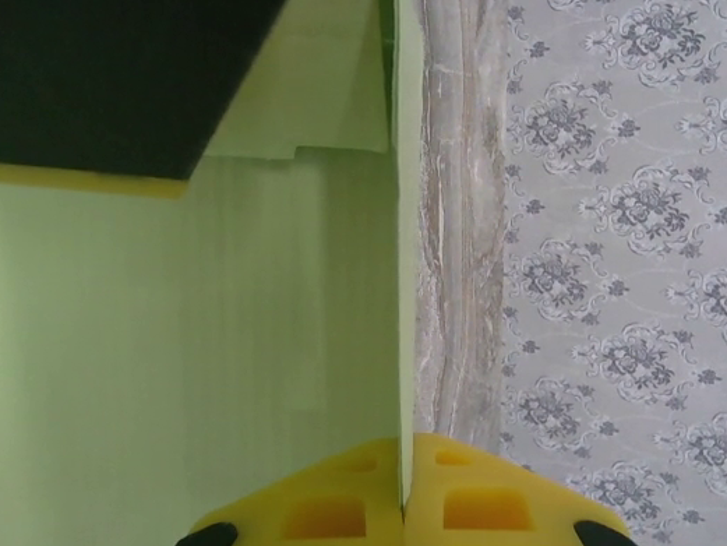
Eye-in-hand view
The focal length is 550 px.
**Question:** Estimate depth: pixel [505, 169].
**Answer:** 42.0 cm

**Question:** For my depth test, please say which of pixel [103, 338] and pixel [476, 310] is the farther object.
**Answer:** Pixel [476, 310]

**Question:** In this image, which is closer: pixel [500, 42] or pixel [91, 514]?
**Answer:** Pixel [91, 514]

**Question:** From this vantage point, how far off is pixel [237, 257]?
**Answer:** 13.3 cm

